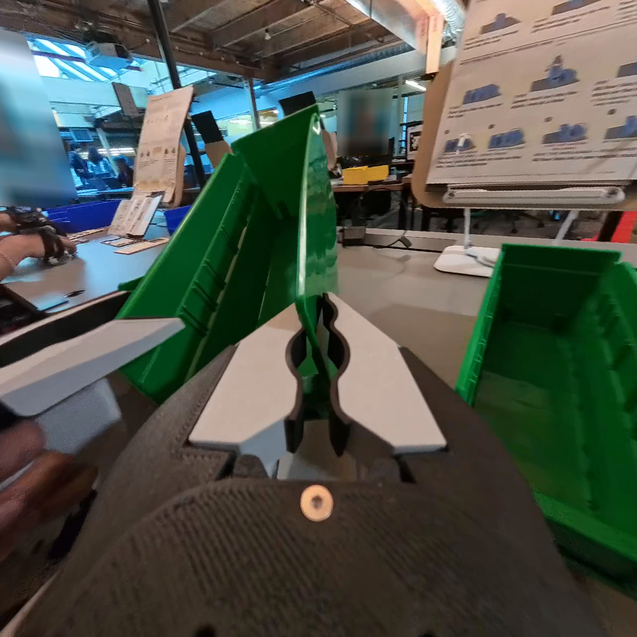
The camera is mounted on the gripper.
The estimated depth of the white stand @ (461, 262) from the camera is 0.54 m.
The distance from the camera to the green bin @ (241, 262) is 0.25 m.
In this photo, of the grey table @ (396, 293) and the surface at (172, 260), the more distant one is the grey table @ (396, 293).
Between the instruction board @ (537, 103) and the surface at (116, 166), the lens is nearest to the instruction board @ (537, 103).
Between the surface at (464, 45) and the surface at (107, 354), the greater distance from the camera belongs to the surface at (464, 45).
